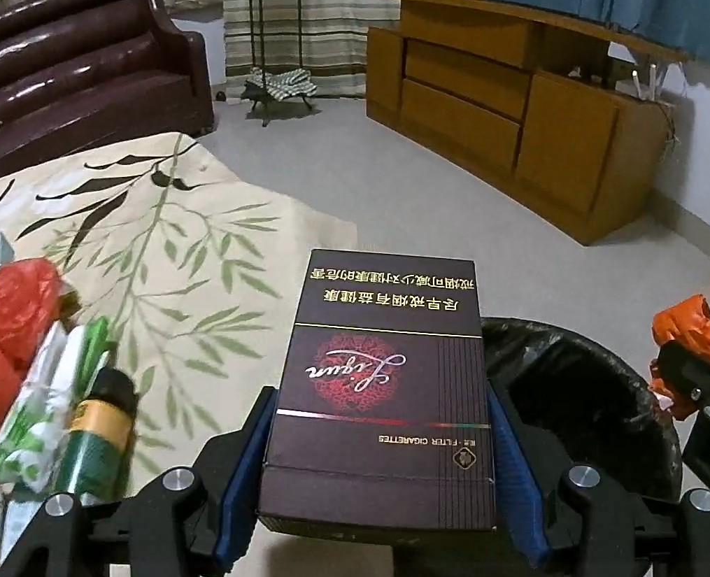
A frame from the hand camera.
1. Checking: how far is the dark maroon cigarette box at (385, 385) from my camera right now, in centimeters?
10.6
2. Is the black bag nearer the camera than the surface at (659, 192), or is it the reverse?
black bag
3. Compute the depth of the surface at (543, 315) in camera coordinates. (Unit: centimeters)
102.3
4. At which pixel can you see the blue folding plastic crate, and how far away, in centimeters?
blue folding plastic crate not visible
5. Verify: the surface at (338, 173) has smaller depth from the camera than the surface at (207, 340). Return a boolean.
false
